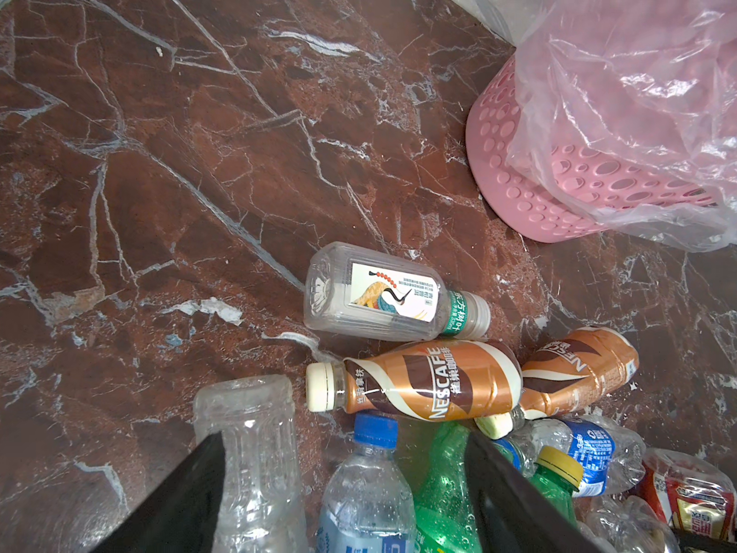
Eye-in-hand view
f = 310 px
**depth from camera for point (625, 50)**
Maybe 20.2 centimetres.

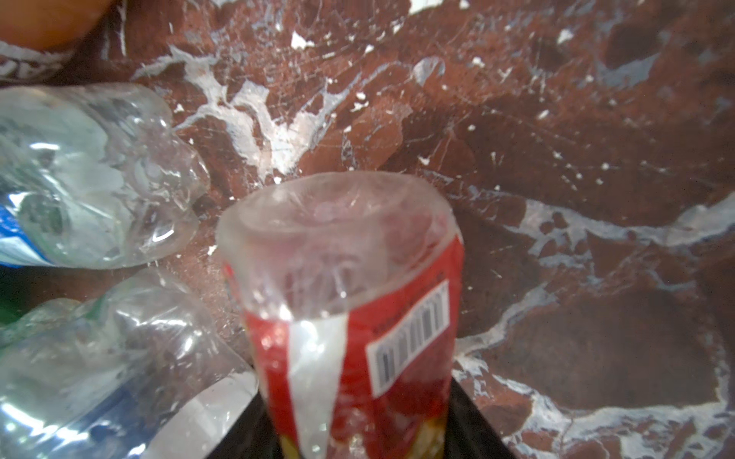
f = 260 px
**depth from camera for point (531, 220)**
Maybe 10.5 centimetres.

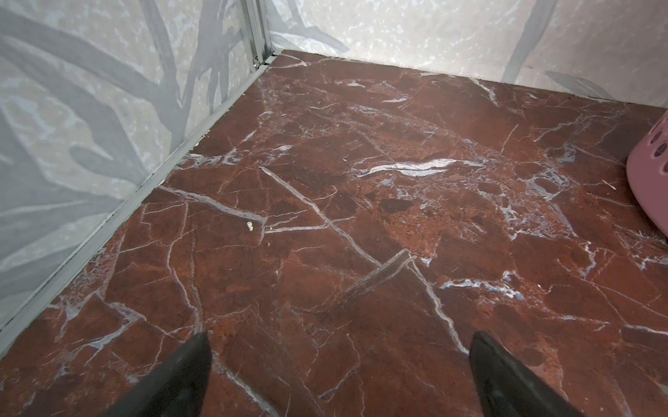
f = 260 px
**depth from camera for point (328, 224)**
Maybe 21.1 centimetres.

